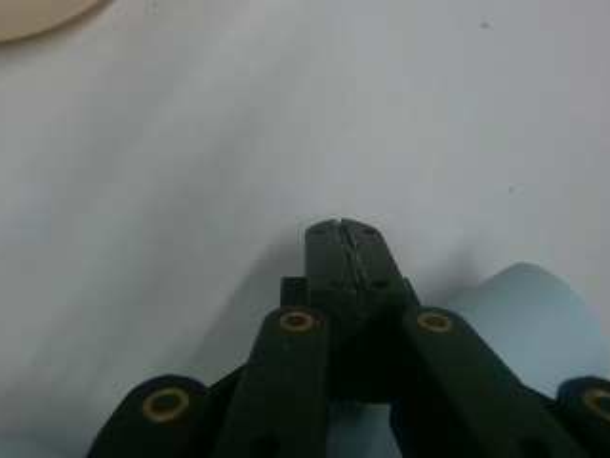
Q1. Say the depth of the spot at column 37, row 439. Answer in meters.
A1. approximately 0.100 meters

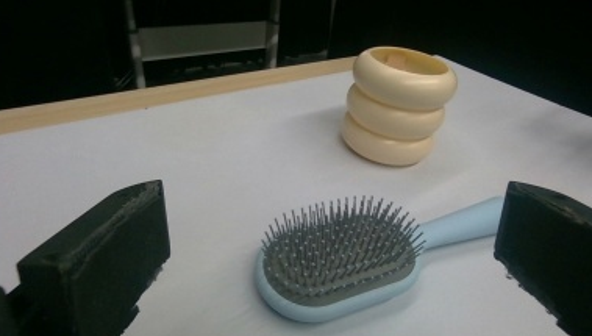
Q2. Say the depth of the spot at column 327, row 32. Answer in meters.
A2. approximately 2.474 meters

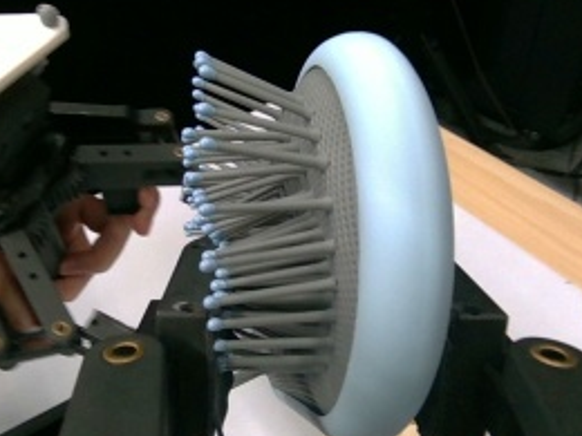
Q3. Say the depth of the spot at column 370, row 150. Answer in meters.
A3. approximately 0.068 meters

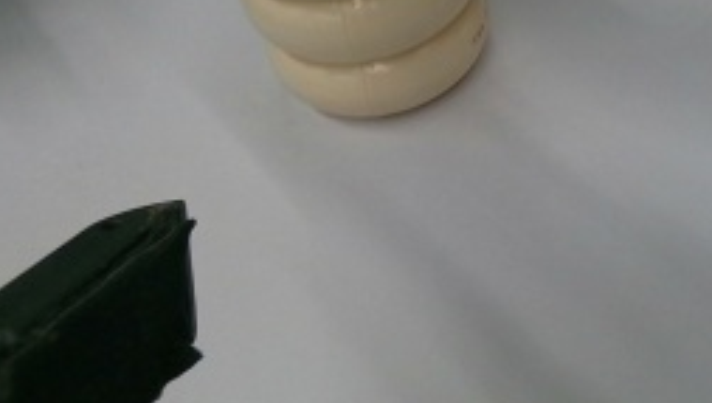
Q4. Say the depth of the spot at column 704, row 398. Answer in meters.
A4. approximately 0.174 meters

